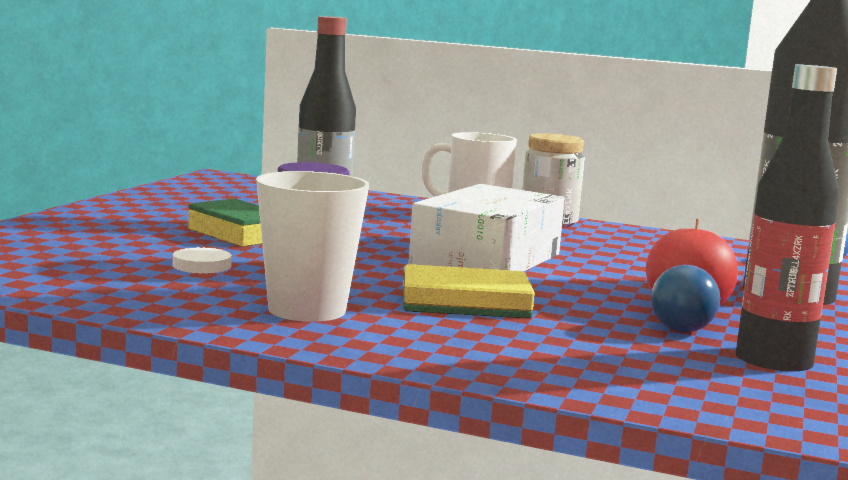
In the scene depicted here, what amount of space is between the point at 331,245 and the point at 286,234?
36mm

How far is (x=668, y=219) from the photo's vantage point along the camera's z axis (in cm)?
156.8

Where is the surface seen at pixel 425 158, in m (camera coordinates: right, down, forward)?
(0.002, -0.099, 1.363)

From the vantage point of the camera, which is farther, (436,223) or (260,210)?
(436,223)

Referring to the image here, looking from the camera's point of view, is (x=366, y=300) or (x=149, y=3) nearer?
(x=366, y=300)

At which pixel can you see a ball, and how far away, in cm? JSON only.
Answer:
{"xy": [685, 298], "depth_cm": 92.2}

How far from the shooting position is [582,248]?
1240 millimetres

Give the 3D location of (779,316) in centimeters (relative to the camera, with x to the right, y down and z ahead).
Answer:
(27.1, 5.8, 86.1)

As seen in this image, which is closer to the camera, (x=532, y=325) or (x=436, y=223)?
(x=532, y=325)

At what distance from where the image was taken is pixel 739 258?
124.3 cm

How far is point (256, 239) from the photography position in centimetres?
114.9

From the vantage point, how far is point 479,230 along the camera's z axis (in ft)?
3.506

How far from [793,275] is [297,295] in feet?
1.261

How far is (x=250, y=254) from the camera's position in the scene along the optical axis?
111.4cm

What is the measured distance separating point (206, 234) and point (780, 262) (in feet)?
1.947

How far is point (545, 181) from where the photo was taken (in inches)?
52.07

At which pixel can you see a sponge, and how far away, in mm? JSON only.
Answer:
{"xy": [227, 221], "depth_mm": 1151}

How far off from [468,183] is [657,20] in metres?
4.129

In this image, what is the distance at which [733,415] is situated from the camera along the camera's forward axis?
768mm
